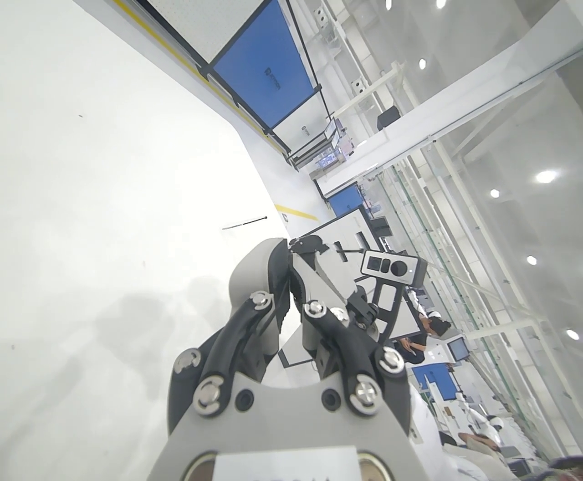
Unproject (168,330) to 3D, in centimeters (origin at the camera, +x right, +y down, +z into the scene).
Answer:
(-12.0, 7.6, 20.4)

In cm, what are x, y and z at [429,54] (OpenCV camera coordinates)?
(236.6, -334.7, 333.5)

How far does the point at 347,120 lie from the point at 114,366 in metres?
5.484

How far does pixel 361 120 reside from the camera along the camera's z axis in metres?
4.396

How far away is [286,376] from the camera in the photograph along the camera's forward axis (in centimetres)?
126.0

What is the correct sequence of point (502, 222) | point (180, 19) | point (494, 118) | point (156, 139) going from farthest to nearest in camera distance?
point (502, 222), point (494, 118), point (180, 19), point (156, 139)

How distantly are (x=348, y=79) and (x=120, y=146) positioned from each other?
5509 millimetres

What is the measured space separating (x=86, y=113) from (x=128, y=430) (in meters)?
0.315

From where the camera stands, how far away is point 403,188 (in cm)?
459.9

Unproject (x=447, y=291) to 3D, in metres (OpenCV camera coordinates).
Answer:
(3.540, 0.830, 4.518)

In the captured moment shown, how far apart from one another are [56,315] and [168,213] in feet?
0.518

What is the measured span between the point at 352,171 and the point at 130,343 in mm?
4086

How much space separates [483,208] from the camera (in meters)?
3.754

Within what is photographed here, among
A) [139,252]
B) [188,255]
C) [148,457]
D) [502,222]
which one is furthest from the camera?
[502,222]

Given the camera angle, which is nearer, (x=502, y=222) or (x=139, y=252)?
(x=139, y=252)

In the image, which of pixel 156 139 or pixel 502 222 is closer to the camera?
pixel 156 139

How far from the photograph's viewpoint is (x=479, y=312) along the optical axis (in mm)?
4193

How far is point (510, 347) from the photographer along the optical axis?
3.801 m

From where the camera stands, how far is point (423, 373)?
9.898 feet

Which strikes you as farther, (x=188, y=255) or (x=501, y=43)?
(x=501, y=43)

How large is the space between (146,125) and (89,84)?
0.226 ft

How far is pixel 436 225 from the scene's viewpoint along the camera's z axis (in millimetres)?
4459

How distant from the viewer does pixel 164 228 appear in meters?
0.252
